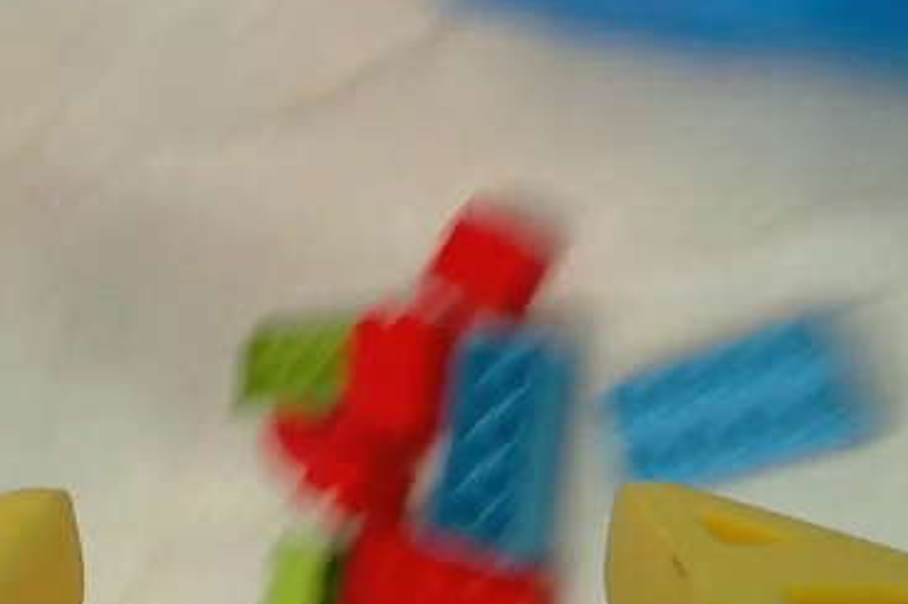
Please check if the eight-stud blue brick at pixel (x=493, y=501)'s width goes beyond 2 inches. no
What depth would a depth sensor at the camera report for the eight-stud blue brick at pixel (x=493, y=501) in inches? Round it. 11 inches
